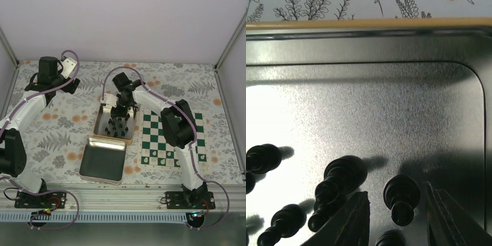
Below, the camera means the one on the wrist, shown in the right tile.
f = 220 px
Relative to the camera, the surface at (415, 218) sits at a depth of 4.7 inches.
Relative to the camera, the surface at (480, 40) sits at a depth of 3.0 inches.
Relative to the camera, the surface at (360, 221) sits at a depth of 3.2 inches.
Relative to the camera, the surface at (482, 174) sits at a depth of 4.5 inches.
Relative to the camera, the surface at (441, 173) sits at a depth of 4.6 inches.
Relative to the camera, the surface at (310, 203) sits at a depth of 5.1 inches.
